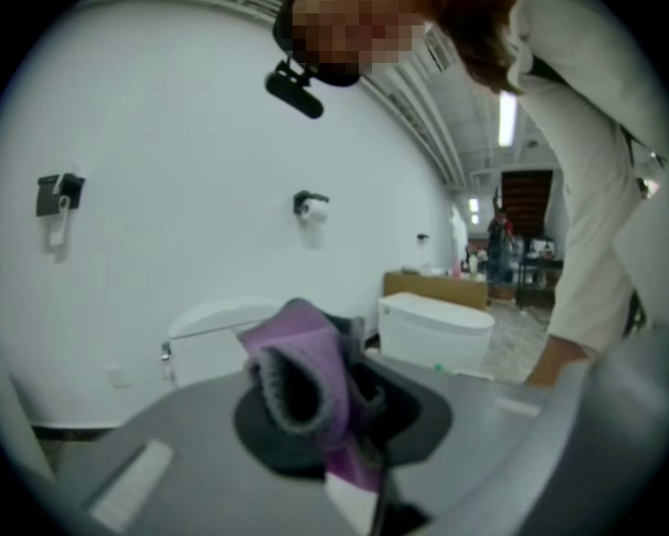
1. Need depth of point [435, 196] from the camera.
approximately 2.61 m
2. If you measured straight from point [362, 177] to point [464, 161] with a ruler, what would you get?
approximately 3.32 m
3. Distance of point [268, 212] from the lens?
approximately 0.72 m
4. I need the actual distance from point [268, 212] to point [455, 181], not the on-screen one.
approximately 4.14 m
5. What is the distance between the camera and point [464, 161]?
approximately 2.64 m
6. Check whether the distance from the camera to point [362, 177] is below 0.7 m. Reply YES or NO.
NO
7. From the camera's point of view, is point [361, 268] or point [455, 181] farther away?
point [455, 181]
